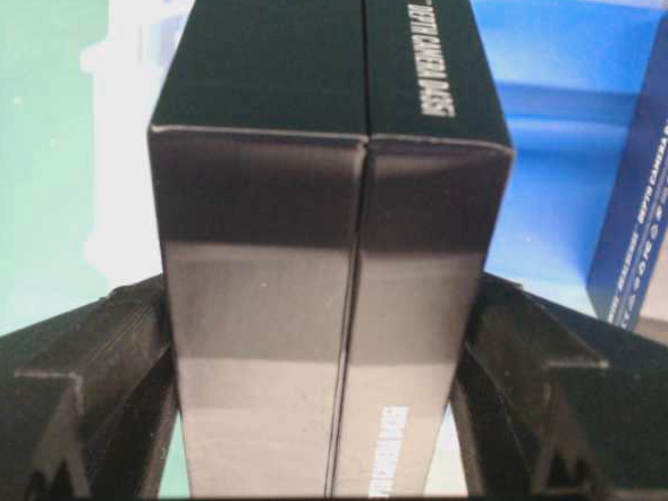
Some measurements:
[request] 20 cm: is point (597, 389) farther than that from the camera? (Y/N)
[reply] N.
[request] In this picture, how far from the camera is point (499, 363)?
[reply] 11.2 cm.
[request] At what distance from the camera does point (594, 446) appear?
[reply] 8.0 cm.
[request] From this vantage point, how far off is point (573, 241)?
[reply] 39.4 cm.
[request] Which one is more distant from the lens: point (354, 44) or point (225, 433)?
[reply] Point (225, 433).
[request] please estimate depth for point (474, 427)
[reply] 12.7 cm.
